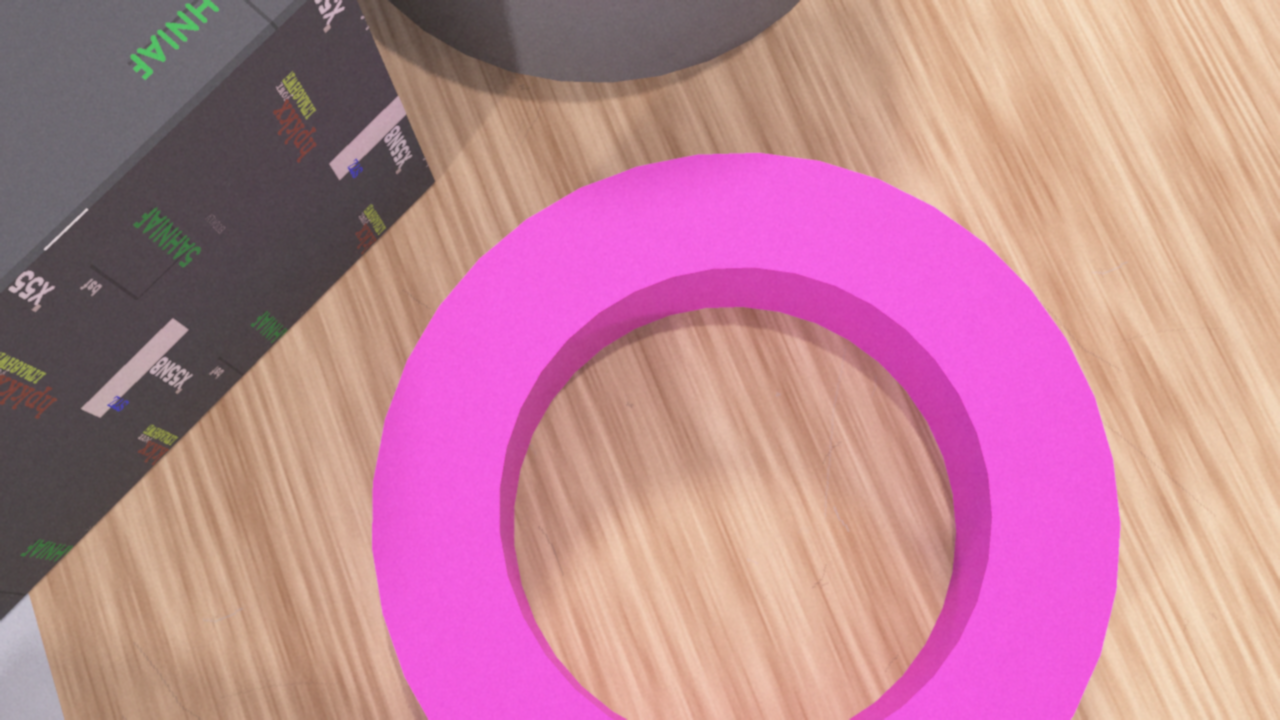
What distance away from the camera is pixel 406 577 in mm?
199

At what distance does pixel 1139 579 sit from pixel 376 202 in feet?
0.476

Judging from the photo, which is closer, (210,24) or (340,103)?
(210,24)

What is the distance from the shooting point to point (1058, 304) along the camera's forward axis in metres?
0.233

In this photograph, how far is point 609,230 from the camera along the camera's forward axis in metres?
0.211

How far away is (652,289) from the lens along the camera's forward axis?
0.212 m

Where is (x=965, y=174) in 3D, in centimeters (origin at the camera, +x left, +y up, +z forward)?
(-6.0, 3.4, 23.9)

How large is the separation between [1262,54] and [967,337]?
91mm

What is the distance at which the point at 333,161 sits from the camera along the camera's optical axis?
0.200 m

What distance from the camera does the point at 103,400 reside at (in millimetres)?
195

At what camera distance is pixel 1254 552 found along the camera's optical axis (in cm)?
22.3

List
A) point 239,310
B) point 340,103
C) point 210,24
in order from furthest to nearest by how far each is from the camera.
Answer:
point 239,310
point 340,103
point 210,24

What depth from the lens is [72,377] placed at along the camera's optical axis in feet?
0.599

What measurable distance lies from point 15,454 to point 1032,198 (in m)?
0.174

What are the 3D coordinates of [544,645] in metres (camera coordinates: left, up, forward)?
(0.015, -0.045, 0.207)

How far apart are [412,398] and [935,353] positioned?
0.083 meters

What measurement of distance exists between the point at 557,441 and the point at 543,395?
12mm

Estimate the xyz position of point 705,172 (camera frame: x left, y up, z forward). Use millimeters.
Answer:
(-11, 31, 214)

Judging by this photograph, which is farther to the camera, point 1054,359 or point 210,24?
point 1054,359

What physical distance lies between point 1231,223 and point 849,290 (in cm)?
8.0

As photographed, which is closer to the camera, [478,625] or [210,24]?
[210,24]

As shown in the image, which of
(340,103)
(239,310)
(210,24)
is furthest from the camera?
(239,310)

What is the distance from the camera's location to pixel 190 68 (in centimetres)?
16.1
